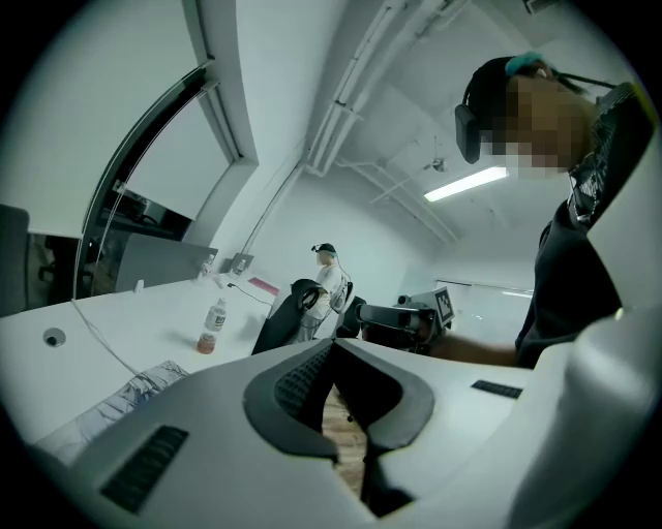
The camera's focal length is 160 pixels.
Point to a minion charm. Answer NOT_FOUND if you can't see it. NOT_FOUND
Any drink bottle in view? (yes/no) Yes
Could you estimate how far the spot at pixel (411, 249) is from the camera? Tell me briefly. Depth: 334 cm.
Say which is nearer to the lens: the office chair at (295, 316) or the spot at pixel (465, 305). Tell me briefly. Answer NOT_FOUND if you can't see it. The office chair at (295, 316), I think.
